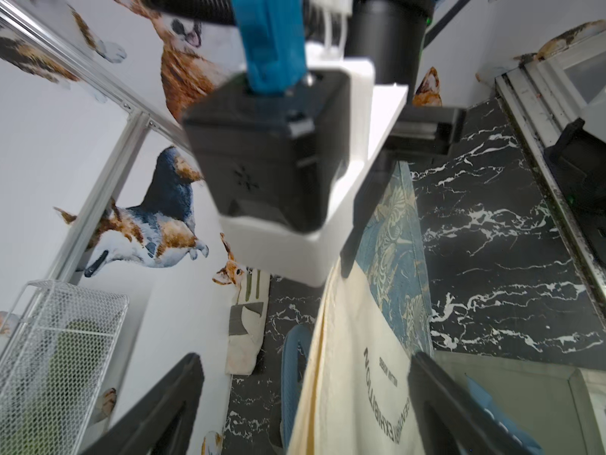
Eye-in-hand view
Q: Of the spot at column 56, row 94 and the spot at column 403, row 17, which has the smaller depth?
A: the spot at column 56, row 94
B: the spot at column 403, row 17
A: B
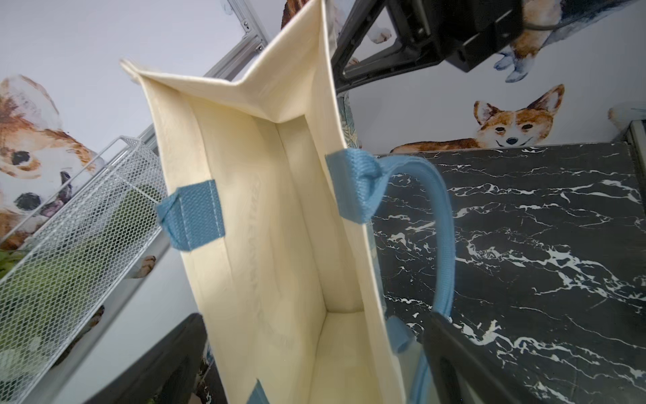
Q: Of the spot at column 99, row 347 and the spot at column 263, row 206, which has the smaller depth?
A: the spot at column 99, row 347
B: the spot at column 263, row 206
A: B
